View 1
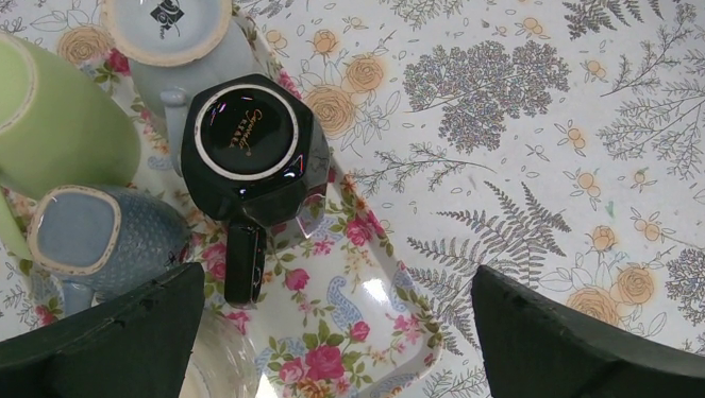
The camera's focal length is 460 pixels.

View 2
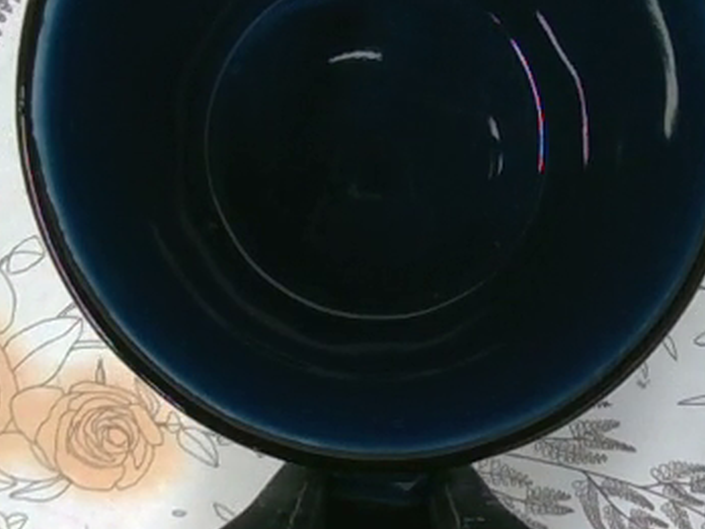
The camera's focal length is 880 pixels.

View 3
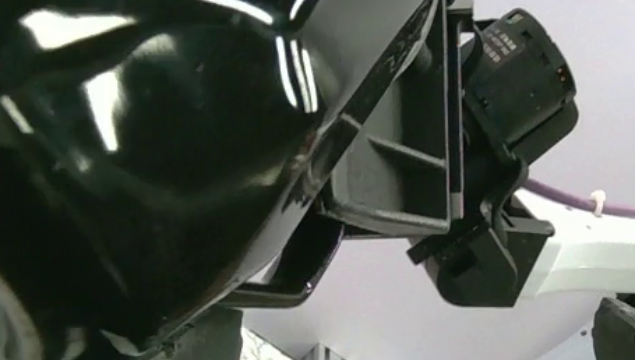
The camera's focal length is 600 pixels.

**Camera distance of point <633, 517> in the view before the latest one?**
21.6 cm.

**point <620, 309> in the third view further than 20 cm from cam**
No.

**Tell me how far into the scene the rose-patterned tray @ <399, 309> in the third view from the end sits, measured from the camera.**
30.7 cm.

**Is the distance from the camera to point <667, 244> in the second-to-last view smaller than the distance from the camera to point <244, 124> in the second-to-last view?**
Yes.

